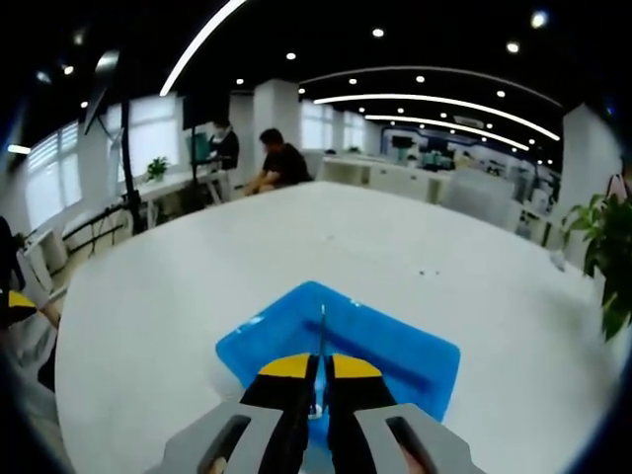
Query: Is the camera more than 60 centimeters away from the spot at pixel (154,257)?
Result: No
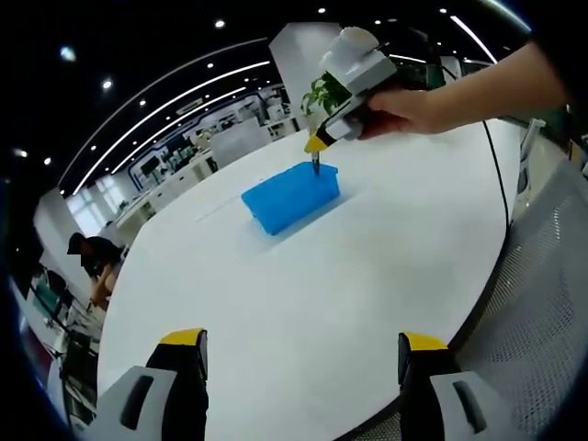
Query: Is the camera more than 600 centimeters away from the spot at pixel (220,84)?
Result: No
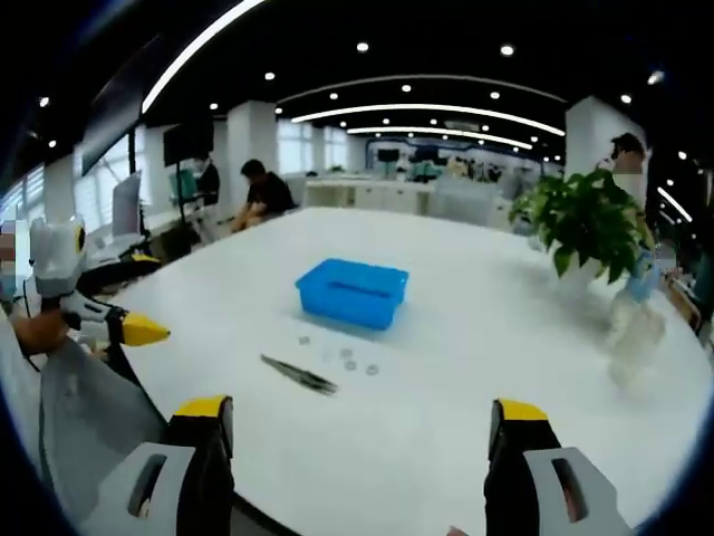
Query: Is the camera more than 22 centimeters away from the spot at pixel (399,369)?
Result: Yes
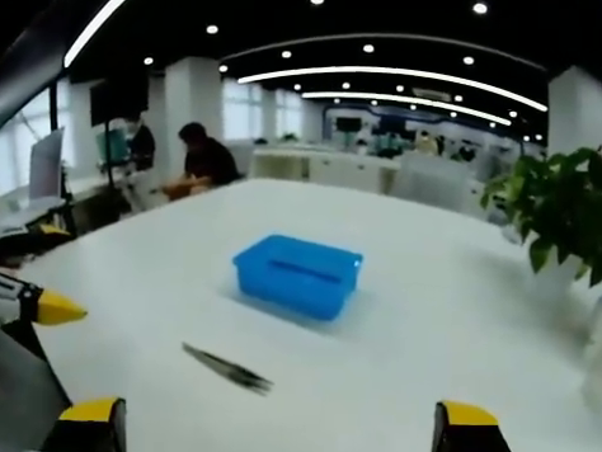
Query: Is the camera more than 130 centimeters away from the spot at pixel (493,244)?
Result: No
